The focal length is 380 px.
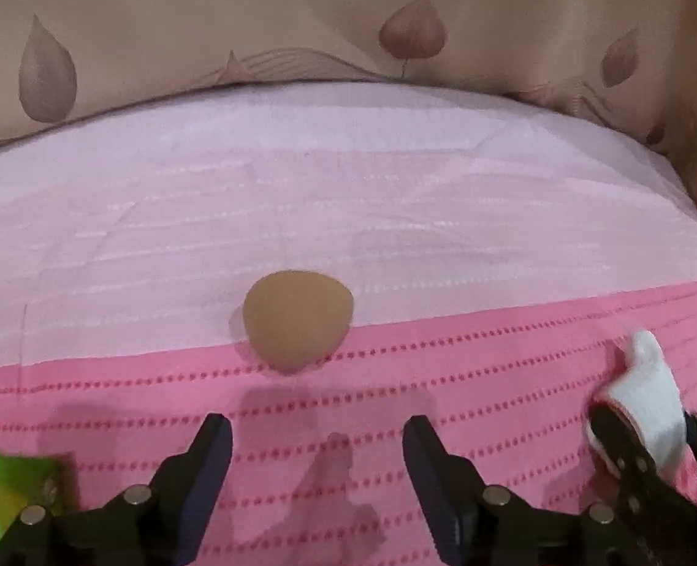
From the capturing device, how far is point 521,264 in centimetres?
22.4

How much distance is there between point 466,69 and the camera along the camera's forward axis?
0.28 m

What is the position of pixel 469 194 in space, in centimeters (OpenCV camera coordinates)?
(8.4, -6.2, 24.5)

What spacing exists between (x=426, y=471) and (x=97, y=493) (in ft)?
0.47

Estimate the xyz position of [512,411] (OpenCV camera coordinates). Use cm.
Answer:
(8.8, 6.6, 17.7)

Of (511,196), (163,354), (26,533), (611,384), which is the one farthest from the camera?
(511,196)

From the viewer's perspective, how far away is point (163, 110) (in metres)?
0.24

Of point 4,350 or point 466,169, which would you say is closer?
point 4,350

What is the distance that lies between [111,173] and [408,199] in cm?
19.6

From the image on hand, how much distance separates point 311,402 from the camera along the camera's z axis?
163 mm

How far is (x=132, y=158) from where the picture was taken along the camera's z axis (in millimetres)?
216

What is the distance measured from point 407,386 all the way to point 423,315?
0.130 feet

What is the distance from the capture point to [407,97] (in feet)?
0.94

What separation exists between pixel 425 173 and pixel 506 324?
0.11 meters

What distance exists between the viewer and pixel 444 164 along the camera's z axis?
0.25 metres

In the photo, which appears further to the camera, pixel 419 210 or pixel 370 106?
pixel 370 106

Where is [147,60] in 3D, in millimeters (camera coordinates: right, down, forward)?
(-139, -166, 208)

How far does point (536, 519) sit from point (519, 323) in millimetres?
153

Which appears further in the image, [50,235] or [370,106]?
[370,106]

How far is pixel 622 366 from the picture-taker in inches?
8.02

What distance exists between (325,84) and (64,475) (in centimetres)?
31.8

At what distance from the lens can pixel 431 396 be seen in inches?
6.84

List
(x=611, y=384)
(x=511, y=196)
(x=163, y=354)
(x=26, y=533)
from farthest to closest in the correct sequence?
(x=511, y=196)
(x=611, y=384)
(x=163, y=354)
(x=26, y=533)
